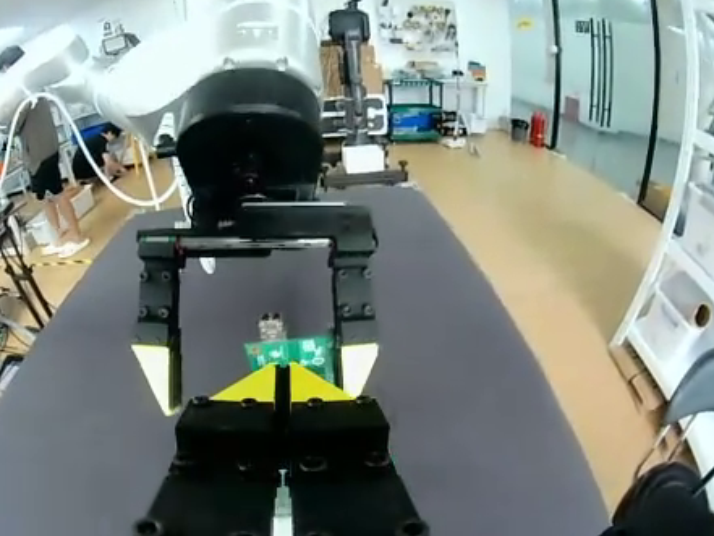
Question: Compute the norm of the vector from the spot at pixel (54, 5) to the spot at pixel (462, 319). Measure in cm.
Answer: 531 centimeters

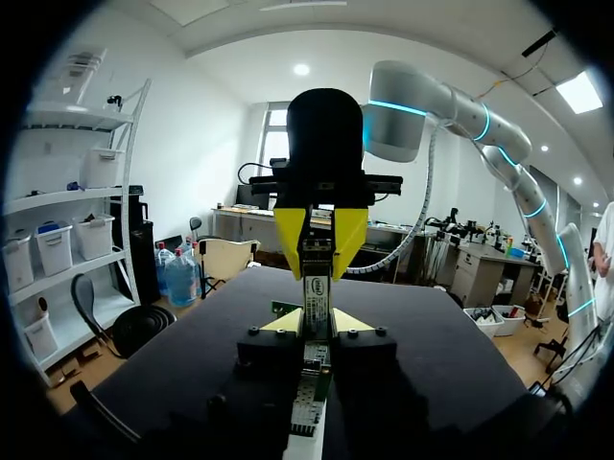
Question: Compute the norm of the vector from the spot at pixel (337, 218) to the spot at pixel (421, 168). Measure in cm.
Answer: 312 centimeters

